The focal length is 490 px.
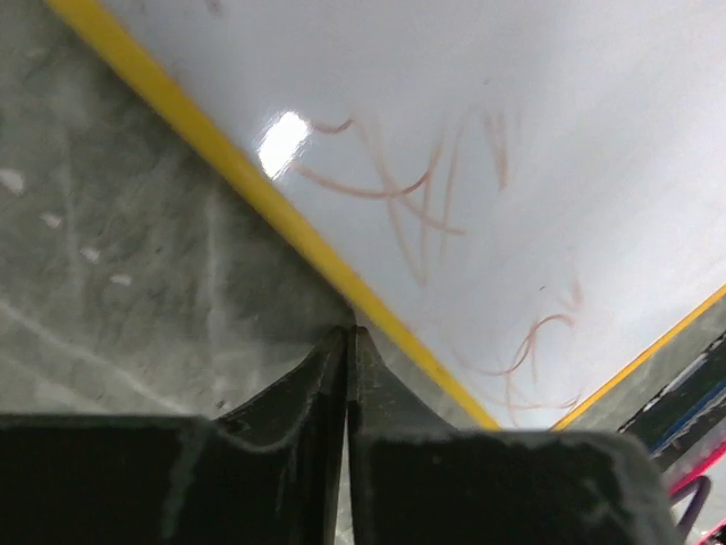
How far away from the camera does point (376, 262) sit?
138 mm

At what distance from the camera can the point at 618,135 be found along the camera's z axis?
15.0 cm

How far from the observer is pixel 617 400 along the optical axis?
10.63 inches

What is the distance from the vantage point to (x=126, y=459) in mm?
32

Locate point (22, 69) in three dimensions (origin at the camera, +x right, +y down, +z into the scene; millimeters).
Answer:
(-59, -35, 84)

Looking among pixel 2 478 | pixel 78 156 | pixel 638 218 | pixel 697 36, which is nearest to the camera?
pixel 2 478

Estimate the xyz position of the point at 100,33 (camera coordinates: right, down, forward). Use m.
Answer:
(-0.046, -0.042, 0.085)

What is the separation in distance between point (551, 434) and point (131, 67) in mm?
92

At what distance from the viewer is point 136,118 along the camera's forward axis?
0.313 feet

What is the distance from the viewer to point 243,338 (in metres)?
0.14

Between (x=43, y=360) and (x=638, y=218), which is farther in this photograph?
(x=638, y=218)

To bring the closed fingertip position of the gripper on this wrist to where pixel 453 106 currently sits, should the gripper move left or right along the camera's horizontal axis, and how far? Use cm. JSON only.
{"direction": "right", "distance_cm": 2.7}

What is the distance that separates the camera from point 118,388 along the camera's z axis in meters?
0.13

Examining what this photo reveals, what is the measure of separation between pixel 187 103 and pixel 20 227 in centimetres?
4.2

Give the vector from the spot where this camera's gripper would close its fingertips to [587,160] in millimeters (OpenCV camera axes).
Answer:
(74, -53, 1)

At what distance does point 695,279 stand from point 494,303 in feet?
0.39

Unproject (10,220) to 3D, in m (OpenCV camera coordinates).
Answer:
(-0.069, -0.010, 0.096)

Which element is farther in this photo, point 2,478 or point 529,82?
point 529,82

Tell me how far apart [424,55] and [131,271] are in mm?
83

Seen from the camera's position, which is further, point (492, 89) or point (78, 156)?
point (492, 89)

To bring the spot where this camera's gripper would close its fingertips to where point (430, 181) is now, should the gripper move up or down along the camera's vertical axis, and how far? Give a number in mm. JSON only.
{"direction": "up", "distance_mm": 43}

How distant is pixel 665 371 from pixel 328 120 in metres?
0.26

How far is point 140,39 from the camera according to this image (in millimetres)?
88

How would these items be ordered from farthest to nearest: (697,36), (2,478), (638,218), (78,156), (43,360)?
1. (638,218)
2. (697,36)
3. (43,360)
4. (78,156)
5. (2,478)

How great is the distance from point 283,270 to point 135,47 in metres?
0.06

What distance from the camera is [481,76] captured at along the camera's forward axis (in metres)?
0.12

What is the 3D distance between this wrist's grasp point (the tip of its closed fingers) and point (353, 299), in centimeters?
1.4
